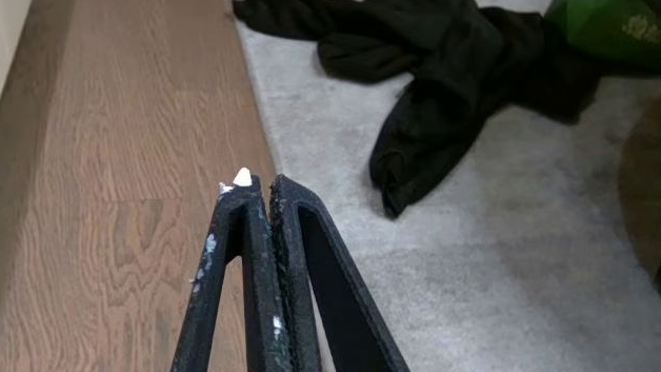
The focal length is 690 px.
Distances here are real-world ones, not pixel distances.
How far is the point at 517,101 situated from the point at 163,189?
0.661 meters

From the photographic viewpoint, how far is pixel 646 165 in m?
1.205

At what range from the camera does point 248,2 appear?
1426 millimetres

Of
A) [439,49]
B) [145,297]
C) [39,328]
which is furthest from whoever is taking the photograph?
[439,49]

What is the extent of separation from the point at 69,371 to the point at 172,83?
61.9 cm

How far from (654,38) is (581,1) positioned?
14.1 centimetres

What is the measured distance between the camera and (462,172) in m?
1.149

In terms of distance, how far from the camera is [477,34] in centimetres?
128.7

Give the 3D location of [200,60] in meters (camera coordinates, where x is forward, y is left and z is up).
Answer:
(1.309, 0.252, 0.240)

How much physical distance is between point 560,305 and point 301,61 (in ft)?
2.130

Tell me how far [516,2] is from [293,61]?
56.5cm

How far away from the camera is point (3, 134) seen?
1.099 metres

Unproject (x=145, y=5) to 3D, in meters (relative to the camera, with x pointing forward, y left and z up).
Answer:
(1.441, 0.396, 0.385)

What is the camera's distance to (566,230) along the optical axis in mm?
1077

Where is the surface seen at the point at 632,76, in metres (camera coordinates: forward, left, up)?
(1.391, -0.545, 0.199)

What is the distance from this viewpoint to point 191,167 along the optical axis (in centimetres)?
109.3

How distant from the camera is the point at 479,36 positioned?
4.228ft

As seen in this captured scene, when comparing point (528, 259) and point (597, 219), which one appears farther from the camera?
point (597, 219)

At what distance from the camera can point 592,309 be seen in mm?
969

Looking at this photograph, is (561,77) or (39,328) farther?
(561,77)

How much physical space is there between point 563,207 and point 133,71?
77.8cm

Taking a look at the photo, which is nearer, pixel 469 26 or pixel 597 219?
pixel 597 219

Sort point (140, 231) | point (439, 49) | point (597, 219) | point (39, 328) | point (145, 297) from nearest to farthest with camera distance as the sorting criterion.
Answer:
point (39, 328), point (145, 297), point (140, 231), point (597, 219), point (439, 49)
